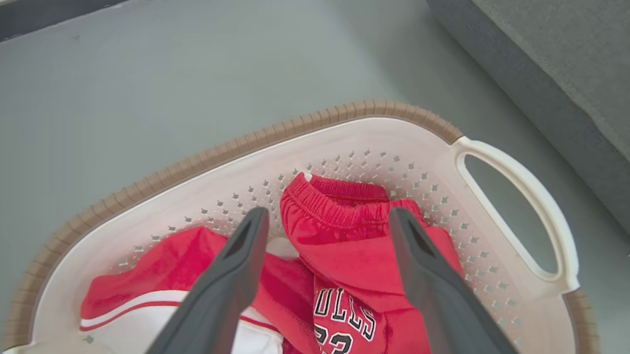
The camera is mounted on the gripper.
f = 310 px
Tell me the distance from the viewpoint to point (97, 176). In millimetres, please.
373
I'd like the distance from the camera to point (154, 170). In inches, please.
14.9
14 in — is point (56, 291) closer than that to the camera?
Yes
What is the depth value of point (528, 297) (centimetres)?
18.8
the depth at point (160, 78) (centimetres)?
44.1
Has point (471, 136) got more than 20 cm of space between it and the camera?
Yes
